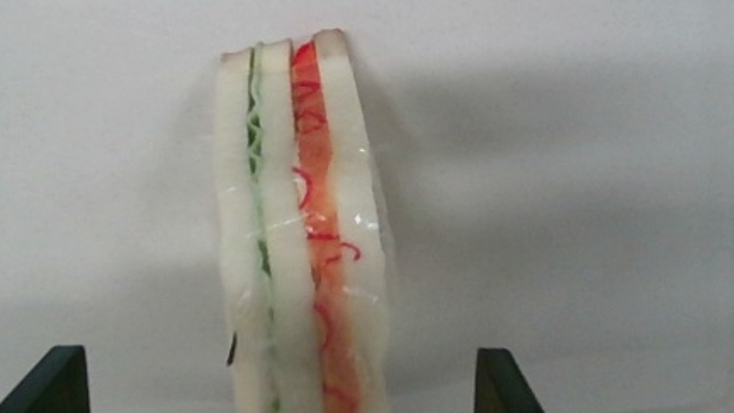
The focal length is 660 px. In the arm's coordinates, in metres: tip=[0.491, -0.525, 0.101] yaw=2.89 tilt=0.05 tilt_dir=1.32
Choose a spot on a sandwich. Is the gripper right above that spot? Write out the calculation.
Sandwich: pixel (301, 259)
Where the gripper would land: (291, 318)
Error right in the picture ≈ 0.002 m
Error up in the picture ≈ 0.012 m
Picture right, in the arm's axes = (cos(yaw), sin(yaw)) = (cos(2.89), sin(2.89)) = (-0.969, 0.249)
Picture up, in the arm's axes = (-sin(yaw), cos(yaw)) = (-0.249, -0.969)
Move = error right × picture right + error up × picture up = 0.002 × (-0.969, 0.249) + 0.012 × (-0.249, -0.969) = (-0.005, -0.011) m
Target = tip + move = (0.491, -0.525) + (-0.005, -0.011) = (0.486, -0.536) m
Length of the move = √((-0.005)² + (-0.011)²) = 0.012 m
Lined up (within 0.02 m)? 0.012 < 0.02, so yes
